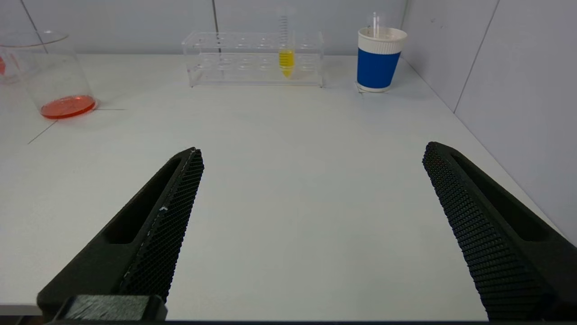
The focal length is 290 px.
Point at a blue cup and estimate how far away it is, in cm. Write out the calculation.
Position in the image: (379, 50)
Edge pixels: (380, 91), (383, 28)
Size in pixels = √((383 - 380)² + (91 - 28)²) = 63 px
Physical size ≈ 10.5 cm
Distance = focal length × physical size / size in pixels = 290 × 10.5 / 63 = 48.3 cm
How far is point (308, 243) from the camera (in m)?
0.26
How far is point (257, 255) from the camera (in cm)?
25.0
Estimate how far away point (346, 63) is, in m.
0.62
